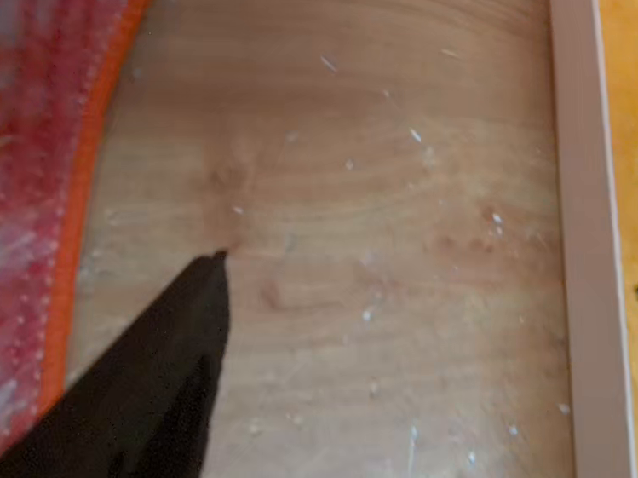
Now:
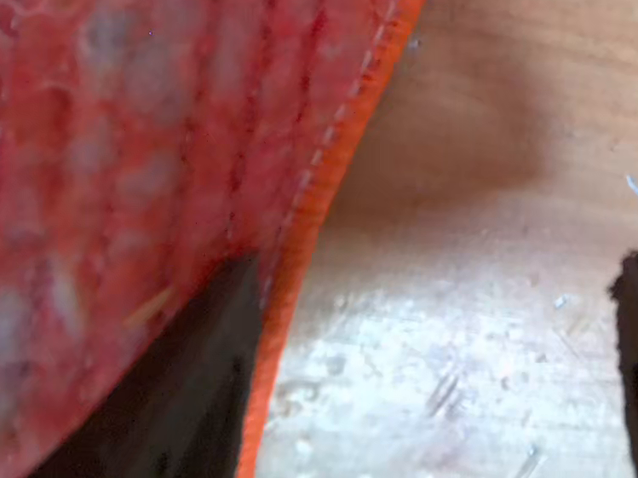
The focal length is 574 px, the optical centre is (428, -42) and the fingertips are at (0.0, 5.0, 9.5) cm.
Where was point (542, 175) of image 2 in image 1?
[265, 63]
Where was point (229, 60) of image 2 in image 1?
[44, 12]
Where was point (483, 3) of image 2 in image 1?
out of view
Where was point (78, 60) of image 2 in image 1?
out of view
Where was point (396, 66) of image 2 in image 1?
[147, 3]
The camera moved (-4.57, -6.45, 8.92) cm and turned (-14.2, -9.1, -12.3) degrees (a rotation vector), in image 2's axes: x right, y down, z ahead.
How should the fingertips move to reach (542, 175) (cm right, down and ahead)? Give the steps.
Match in image 1: (265, 63)
Lens distortion: small
With the camera's turn undone = (265, 63) rotated by (14.2, 9.1, 12.3) degrees = (358, -107)
Shift in y = -107 - 175 = -282 px
Pixels from centre = -107 - (-42) = -65 px
Depth = (focal length · move down - pixels from centre · move ahead) / shift = (574 · (-6.45) - (-65) · 8.92) / (-282) = (-3702.3 - (-579.8)) / (-282) = -3122.5 / (-282) = 11.1 cm
Right of the camera ≈ 2.2 cm
Down from the camera ≈ 4.0 cm
Offset = (right, down, depth) - fingertips = (2.2, 4.0, 11.1) - (0.0, 5.0, 9.5) = (2.2, -1.0, 1.6) cm
Between the fingers? no
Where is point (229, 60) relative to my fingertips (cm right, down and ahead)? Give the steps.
Match in image 1: (44, 12)
Lens distortion: small
With the camera's turn undone = (44, 12) rotated by (14.2, 9.1, 12.3) degrees = (169, -198)
Shift in y = -198 - 60 = -258 px
Pixels from centre = -198 - (-42) = -156 px
Depth = (focal length · move down - pixels from centre · move ahead) / shift = (574 · (-6.45) - (-156) · 8.92) / (-258) = (-3702.3 - (-1391.52)) / (-258) = -2310.78 / (-258) = 9.0 cm
Right of the camera = (x - centre x) · depth / focal length = (229 - 428) · 9.0 / 574 = -3.1 cm
Down from the camera = (y - centre y) · depth / focal length = (60 - (-42)) · 9.0 / 574 = 1.6 cm
Offset = (right, down, depth) - fingertips = (-3.1, 1.6, 9.0) - (0.0, 5.0, 9.5) = (-3.1, -3.4, -0.5) cm
Between the fingers? no
